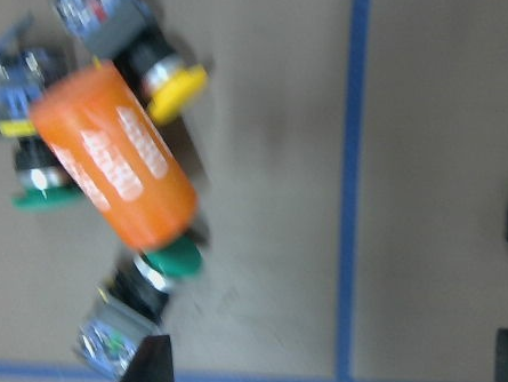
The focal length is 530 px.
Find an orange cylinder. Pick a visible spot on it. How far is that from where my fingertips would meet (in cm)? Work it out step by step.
Where the fingertips would meet: at (329, 344), depth ≈ 16.0 cm
Orange cylinder: at (88, 117), depth ≈ 23.1 cm
Forward = object depth − fingertip depth = 23.1 − 16.0 = 7.1 cm
Right of the fingertips ≈ -10.0 cm
Down from the fingertips ≈ -7.4 cm
Straight-line distance = √(forward² + right² + down²) = √(7.1² + (-10.0)² + (-7.4)²) = 14.3 cm
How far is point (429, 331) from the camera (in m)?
0.318
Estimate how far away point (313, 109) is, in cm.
29.9
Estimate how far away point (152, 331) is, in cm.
28.5
